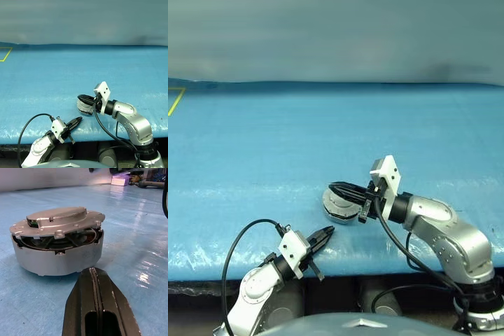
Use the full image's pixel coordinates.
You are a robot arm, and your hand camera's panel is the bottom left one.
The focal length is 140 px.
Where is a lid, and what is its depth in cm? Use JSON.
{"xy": [57, 220], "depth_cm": 10.6}
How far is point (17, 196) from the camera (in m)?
0.410
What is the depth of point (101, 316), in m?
0.062
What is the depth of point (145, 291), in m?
0.119
